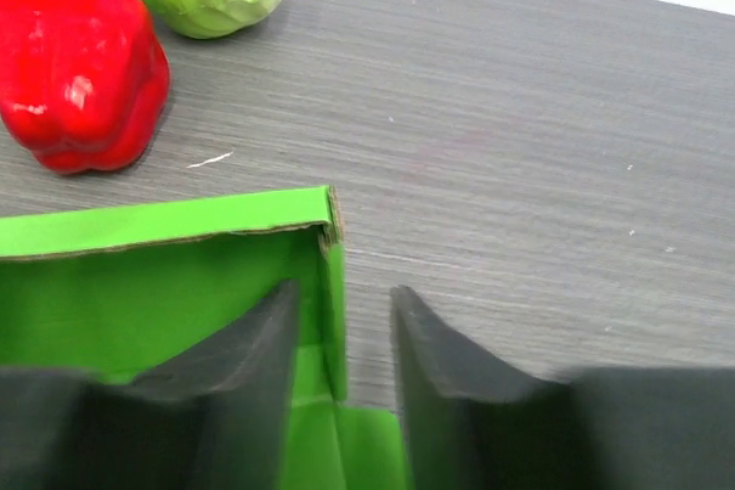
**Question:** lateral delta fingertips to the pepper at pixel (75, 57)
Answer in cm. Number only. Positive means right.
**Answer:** -11.7

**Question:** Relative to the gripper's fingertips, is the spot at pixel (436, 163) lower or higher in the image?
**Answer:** higher

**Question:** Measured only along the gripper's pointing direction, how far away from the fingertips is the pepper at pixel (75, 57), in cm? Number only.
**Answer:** 10.8

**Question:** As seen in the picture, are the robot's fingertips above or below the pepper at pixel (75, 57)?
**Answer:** below

